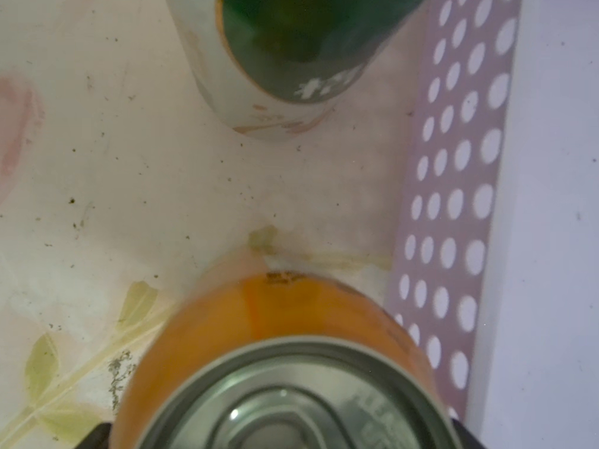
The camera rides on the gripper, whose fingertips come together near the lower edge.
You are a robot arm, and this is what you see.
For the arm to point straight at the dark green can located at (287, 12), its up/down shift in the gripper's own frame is 86 mm up.
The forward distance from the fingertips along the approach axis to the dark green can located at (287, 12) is 15 mm.
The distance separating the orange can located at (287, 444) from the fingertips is 36 mm.
